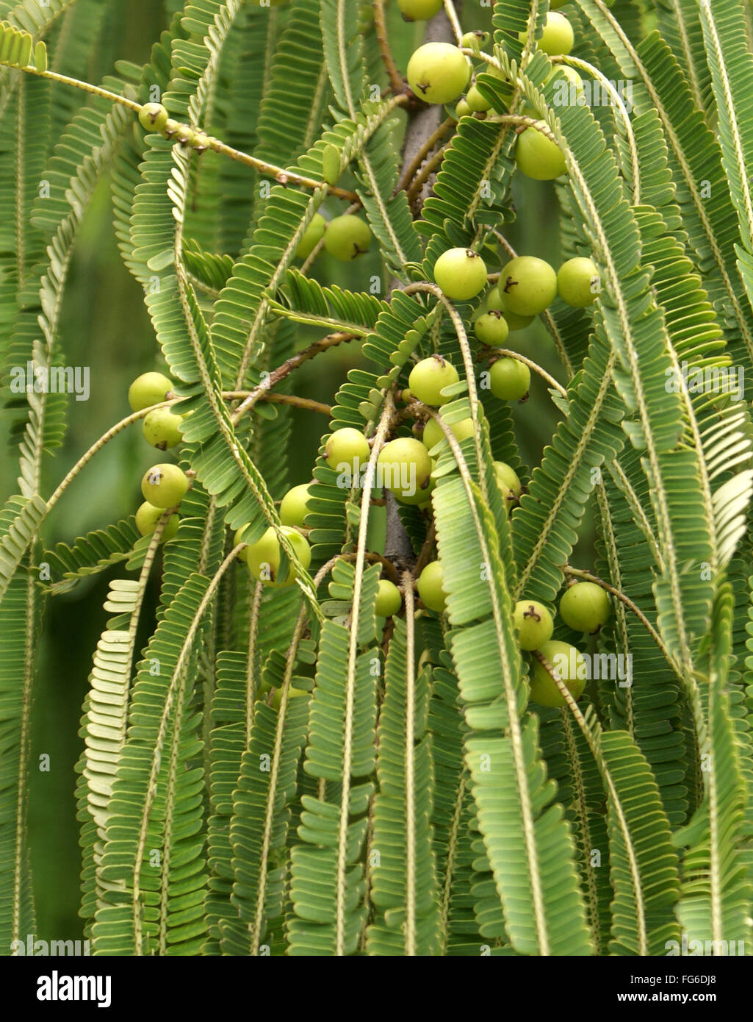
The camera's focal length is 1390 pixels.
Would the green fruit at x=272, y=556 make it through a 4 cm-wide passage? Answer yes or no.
yes
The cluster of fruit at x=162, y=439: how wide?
approximately 1.6 cm
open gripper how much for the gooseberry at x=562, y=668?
approximately 2.0 cm
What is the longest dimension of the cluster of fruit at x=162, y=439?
approximately 5.7 cm
